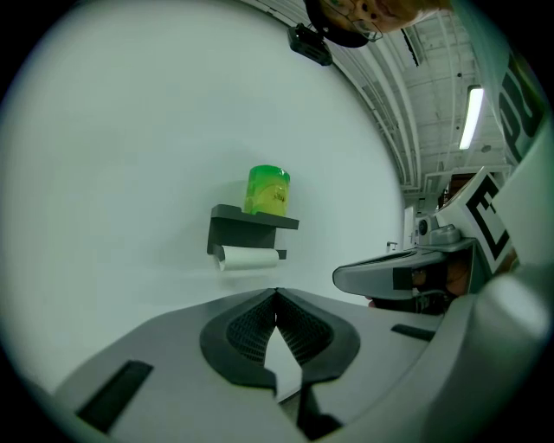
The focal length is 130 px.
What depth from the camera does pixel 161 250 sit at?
7.88 inches

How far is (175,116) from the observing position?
0.642 feet

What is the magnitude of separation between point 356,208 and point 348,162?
0.257 m

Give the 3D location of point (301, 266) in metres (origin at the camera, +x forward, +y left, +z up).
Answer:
(0.412, -0.077, -0.150)

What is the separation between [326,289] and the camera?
19.91 inches

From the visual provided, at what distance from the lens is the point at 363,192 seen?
722 millimetres

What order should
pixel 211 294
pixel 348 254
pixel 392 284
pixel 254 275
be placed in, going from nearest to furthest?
pixel 392 284, pixel 211 294, pixel 254 275, pixel 348 254

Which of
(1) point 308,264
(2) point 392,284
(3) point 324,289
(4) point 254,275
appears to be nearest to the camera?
(2) point 392,284

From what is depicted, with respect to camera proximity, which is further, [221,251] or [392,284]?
[221,251]

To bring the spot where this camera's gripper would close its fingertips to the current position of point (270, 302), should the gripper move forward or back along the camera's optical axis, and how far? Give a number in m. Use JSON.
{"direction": "back", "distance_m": 0.018}

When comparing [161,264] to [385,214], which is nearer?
[161,264]

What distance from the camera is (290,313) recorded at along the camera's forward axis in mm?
81

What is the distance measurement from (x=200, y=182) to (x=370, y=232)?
99.7 centimetres

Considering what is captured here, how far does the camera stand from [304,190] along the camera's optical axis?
41.5 cm

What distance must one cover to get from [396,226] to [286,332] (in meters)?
2.436

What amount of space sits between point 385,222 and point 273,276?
4.497 ft

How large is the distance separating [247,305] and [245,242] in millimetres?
238

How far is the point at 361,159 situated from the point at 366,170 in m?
0.102

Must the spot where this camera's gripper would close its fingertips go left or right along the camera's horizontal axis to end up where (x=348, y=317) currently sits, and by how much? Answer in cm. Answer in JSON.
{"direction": "right", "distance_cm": 2.7}

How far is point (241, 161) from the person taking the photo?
0.295m

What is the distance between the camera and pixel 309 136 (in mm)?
436

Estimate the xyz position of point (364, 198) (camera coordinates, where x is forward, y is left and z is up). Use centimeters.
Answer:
(74.1, -55.3, 14.7)

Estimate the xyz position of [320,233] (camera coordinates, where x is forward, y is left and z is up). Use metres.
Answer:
(0.466, -0.156, -0.043)

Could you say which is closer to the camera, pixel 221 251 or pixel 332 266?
pixel 221 251

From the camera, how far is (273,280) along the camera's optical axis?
0.351 m

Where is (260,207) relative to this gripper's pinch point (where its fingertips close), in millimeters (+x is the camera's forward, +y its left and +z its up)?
(128, 41, 80)

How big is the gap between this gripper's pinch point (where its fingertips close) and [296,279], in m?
0.325
